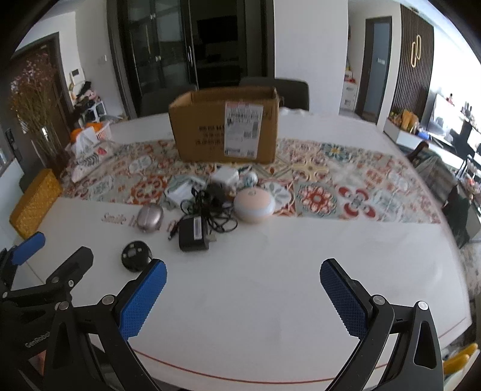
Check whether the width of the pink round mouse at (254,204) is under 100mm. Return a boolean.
True
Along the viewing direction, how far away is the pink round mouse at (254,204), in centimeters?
About 30.0cm.
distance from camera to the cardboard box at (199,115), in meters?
About 0.337m.
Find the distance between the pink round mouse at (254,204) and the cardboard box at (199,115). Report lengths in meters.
About 0.213m.
